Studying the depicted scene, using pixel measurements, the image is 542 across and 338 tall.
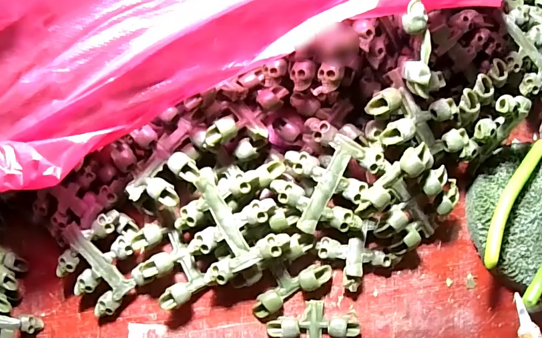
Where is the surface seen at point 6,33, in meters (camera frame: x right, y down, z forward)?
(-0.150, -0.088, 0.193)

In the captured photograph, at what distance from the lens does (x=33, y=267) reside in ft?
0.87

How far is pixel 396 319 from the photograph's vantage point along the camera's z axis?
0.24m

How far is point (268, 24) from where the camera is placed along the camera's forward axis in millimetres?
239

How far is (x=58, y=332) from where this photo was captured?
251 mm

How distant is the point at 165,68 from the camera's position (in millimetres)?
249

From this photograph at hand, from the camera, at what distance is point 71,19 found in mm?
198

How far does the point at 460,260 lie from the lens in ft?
0.83

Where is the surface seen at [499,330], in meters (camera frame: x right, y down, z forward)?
(0.159, 0.105, 0.236)

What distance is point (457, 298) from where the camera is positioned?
0.802 feet

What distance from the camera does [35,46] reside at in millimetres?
195
